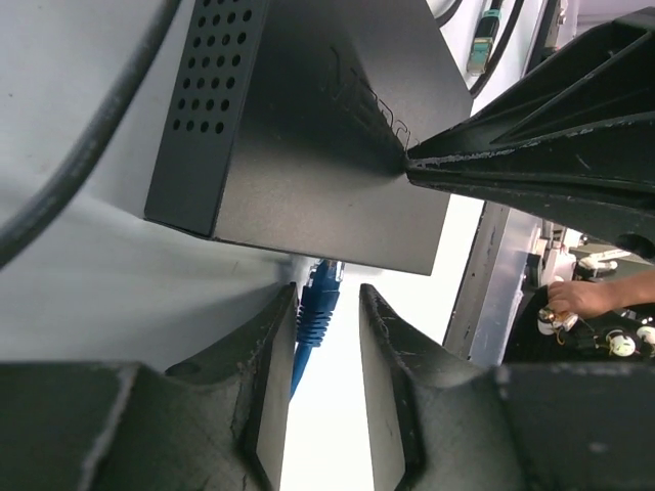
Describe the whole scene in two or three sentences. Gripper jaws sit on either side of a blue cable plug at the edge of a black metal box with rows of round holes, on a white surface. Another black pointed tool or finger reaches in from the right and touches the box, and a dark cable runs along the left. In the background on the right, a person's arm and hand can be seen near some small white and metallic parts.
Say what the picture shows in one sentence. The picture shows a close-up of a gripper around a blue cable plug at the edge of a black perforated metal box on a white surface.
